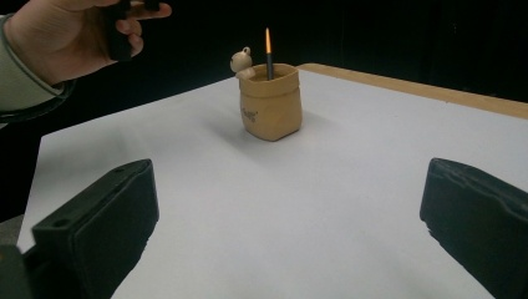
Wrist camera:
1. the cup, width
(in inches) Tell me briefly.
Looks like 2.9 in.
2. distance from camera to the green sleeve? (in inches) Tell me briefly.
It's roughly 11.0 in from the lens.
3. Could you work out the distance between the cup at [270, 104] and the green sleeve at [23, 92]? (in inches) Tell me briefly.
That's roughly 10.3 in.
